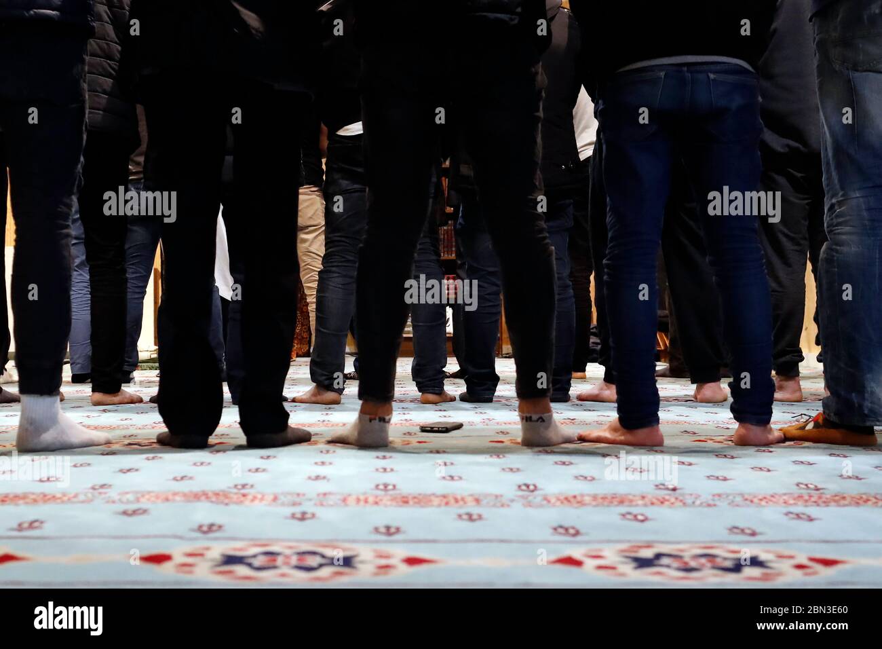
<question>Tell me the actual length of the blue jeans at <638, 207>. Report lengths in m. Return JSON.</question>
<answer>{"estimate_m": 0.98}</answer>
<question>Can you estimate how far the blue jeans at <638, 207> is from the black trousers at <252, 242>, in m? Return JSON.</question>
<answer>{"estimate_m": 1.05}</answer>
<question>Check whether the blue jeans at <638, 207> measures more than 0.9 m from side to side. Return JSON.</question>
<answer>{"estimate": false}</answer>
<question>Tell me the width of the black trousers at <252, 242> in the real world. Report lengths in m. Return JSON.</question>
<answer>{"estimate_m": 0.35}</answer>
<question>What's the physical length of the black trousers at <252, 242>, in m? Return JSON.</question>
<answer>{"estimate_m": 0.96}</answer>
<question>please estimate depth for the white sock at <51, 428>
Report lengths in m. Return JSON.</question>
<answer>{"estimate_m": 3.28}</answer>
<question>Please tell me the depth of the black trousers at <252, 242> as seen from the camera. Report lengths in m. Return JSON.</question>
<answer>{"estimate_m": 3.29}</answer>
